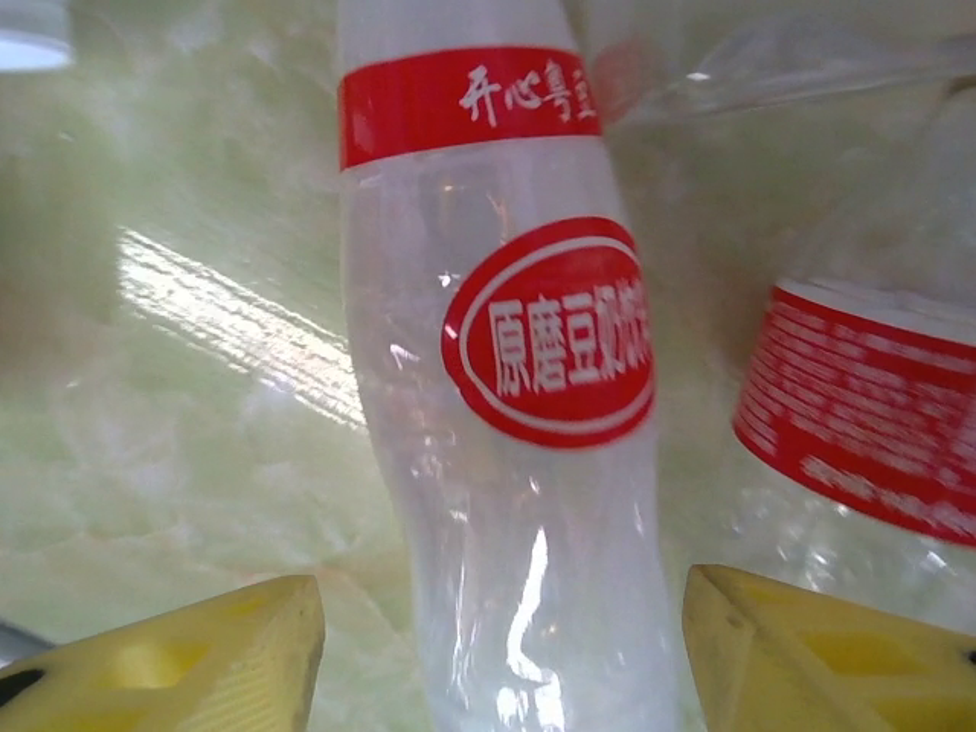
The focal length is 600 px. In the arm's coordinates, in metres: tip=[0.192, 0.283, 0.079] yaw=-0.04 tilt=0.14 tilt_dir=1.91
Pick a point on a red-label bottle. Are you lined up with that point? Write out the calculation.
Red-label bottle: at (511, 488)
Going straight down, the gripper lands at: (503, 599)
Offset right in the image ≈ 0.001 m
Offset up in the image ≈ 0.017 m
Image right, in the arm's axes = (cos(yaw), sin(yaw)) = (cos(-0.04), sin(-0.04)) = (0.999, -0.040)
Image up, in the arm's axes = (-sin(yaw), cos(yaw)) = (0.040, 0.999)
Move = offset right * image right + offset up * image up = 0.001 * (0.999, -0.040) + 0.017 * (0.040, 0.999) = (0.002, 0.017) m
Target = tip + move = (0.192, 0.283) + (0.002, 0.017) = (0.194, 0.300) m
Length of the move = sqrt(0.002^2 + 0.017^2) = 0.017 m
Lined up (within 0.02 m)? 0.017 < 0.02, so yes
